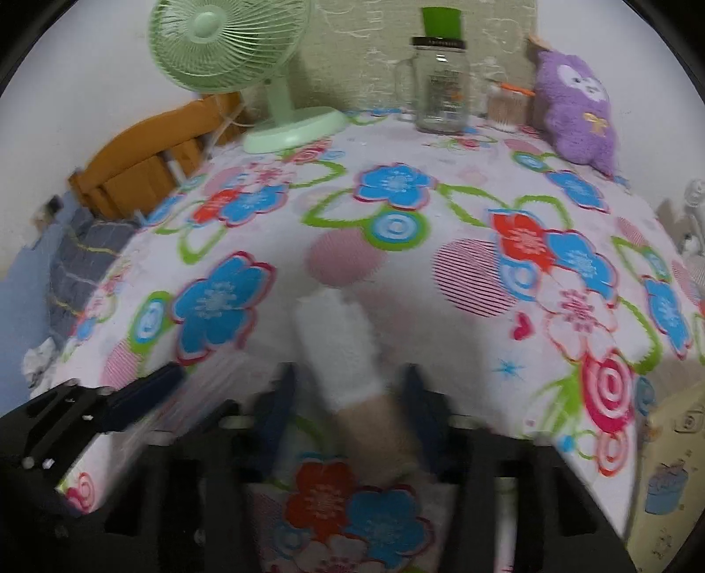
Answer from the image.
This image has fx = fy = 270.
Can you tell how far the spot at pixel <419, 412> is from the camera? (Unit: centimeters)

Somewhere near 9 centimeters.

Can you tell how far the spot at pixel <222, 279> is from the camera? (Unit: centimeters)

Somewhere near 18 centimeters.

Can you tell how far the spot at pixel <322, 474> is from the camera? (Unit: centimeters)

Somewhere near 10 centimeters.

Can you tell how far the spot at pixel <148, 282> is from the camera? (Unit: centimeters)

Somewhere near 20 centimeters.

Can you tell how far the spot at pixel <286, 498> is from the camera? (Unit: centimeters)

Somewhere near 10 centimeters.

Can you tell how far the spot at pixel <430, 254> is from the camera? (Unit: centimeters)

Somewhere near 17 centimeters.

